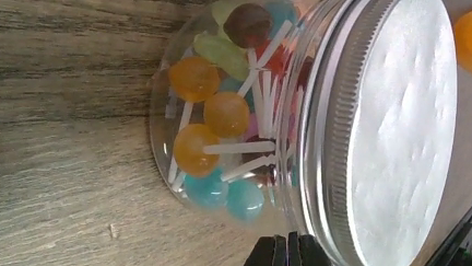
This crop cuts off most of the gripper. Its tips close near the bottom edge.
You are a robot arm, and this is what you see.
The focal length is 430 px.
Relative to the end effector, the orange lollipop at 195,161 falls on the left.
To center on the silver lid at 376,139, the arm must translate right.
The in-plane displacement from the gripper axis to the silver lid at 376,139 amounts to 21 mm right and 21 mm up.
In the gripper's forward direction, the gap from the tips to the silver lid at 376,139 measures 18 mm.
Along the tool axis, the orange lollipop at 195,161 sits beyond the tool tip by 34 mm.
